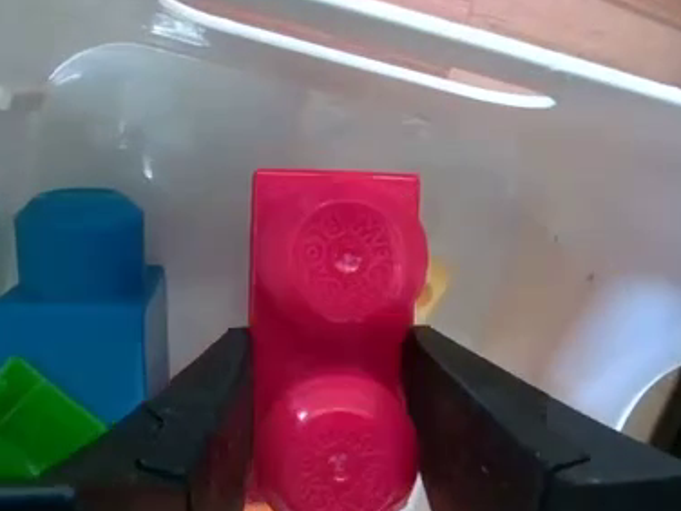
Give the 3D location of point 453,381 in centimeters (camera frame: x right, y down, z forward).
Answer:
(1.5, 1.7, 8.3)

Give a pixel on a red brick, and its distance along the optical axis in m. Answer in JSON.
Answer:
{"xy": [332, 336], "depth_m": 0.097}

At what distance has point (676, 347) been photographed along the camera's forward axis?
107 millimetres

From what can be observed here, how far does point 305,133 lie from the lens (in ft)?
0.47

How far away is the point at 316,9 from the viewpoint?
0.07 meters

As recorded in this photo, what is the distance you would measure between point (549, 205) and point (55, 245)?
122mm

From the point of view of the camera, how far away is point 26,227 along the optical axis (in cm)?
11.7

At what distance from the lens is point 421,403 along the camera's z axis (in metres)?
0.10

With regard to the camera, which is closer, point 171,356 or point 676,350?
point 676,350

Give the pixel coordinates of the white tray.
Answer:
(649,209)

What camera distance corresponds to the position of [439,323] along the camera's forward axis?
0.17 meters

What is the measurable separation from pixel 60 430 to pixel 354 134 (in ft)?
0.31

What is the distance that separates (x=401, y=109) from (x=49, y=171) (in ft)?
0.28

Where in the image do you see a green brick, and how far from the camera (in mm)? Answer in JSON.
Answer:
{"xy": [6, 426], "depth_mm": 104}

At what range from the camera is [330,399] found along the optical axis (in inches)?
3.61

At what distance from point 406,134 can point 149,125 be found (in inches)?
2.47

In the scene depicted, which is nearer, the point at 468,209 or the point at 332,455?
the point at 332,455

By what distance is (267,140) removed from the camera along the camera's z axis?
14.2 cm

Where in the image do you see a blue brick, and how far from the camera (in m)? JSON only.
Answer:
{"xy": [78, 307], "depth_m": 0.111}

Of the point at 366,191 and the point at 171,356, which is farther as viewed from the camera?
the point at 171,356

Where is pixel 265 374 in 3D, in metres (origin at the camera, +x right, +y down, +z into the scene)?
(-0.013, 0.020, 0.098)
